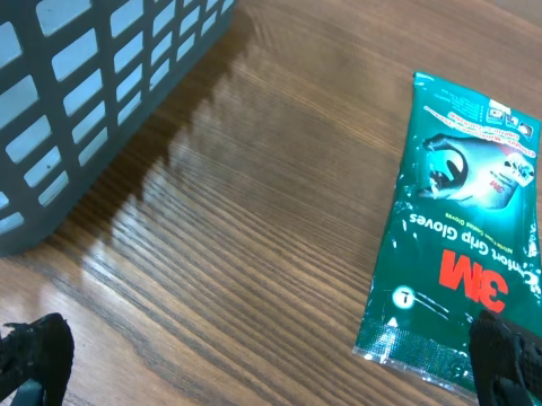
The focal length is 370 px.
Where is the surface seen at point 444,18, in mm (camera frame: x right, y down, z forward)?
(230, -245, 478)

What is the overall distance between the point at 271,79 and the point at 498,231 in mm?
240

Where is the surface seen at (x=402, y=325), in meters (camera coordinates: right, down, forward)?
(0.087, 0.081, 0.239)

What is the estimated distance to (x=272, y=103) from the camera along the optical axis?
33.8 cm

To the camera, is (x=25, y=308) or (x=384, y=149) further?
(x=384, y=149)

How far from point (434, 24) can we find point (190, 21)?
0.35 m

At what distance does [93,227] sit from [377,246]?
0.21m

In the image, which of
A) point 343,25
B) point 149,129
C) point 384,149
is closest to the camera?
point 149,129

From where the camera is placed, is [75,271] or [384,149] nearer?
[75,271]

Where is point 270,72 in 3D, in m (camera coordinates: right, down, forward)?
(0.000, -0.127, 0.358)

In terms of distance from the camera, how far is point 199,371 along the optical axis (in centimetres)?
21.7

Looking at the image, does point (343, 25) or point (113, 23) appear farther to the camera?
point (343, 25)

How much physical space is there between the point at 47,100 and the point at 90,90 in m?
0.03

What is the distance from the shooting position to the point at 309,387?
0.22m

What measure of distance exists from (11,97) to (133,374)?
0.16m

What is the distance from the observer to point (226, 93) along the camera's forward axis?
33.3 cm

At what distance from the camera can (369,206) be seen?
0.982 ft

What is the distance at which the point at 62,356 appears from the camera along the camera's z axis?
9.2 centimetres

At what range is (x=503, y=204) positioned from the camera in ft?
0.99

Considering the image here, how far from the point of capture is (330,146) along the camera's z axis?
325mm

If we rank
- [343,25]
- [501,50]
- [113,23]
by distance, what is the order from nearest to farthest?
[113,23] < [343,25] < [501,50]

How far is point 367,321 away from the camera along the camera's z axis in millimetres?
240

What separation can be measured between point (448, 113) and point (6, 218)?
0.36 m
